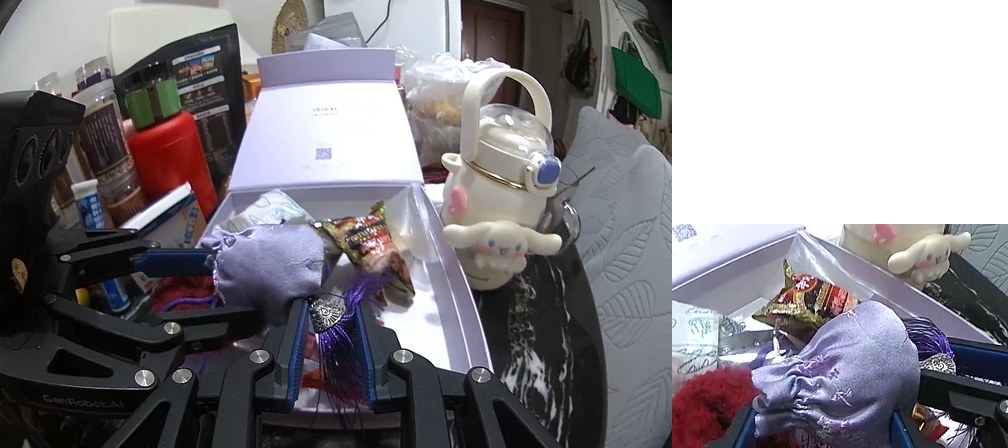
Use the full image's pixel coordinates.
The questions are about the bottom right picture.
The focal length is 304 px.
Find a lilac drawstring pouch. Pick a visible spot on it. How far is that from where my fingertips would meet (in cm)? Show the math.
Where the fingertips would meet: pixel (820, 414), depth ≈ 13.1 cm
Lilac drawstring pouch: pixel (848, 371), depth ≈ 10.4 cm
Forward = object depth - fingertip depth = 10.4 - 13.1 = -2.7 cm
Right of the fingertips ≈ 1.0 cm
Down from the fingertips ≈ -2.2 cm
Distance = √(forward² + right² + down²) = √((-2.7)² + 1.0² + (-2.2)²) = 3.6 cm
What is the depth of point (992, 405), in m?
0.103
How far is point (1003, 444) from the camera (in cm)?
8.6
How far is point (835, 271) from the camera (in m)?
0.266
